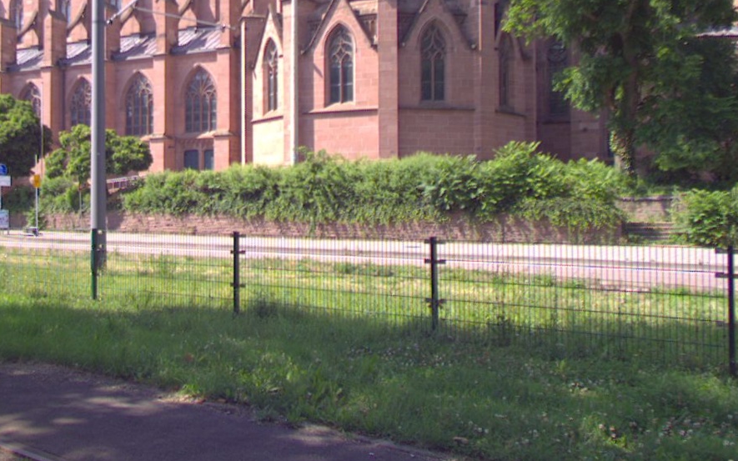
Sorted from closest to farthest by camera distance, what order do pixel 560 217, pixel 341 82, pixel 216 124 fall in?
pixel 560 217 → pixel 341 82 → pixel 216 124

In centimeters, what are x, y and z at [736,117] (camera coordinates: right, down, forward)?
(1298, -406, 3358)

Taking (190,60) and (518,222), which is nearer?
(518,222)

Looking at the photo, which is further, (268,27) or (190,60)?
(190,60)

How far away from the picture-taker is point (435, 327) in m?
9.14

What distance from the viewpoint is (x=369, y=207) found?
33.9m

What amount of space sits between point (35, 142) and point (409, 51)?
22.4 meters

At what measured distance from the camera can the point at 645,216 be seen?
113 ft

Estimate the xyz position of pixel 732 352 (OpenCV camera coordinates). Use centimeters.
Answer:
(327, 107, 868)

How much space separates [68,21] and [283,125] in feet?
103

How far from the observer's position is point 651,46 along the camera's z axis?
115ft

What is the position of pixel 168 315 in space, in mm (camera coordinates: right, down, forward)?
(-2393, 1012, 9844)

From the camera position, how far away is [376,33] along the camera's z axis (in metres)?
40.4

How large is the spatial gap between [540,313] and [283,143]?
1231 inches

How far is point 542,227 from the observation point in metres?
31.0

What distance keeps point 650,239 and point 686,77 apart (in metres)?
6.86

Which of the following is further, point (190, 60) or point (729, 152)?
point (190, 60)

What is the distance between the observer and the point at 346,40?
41.7 meters

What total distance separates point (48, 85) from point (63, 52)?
336 cm

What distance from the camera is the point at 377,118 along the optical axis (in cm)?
4087

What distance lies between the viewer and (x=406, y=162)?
3341cm

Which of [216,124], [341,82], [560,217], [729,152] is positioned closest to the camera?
[560,217]

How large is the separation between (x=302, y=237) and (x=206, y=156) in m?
22.8
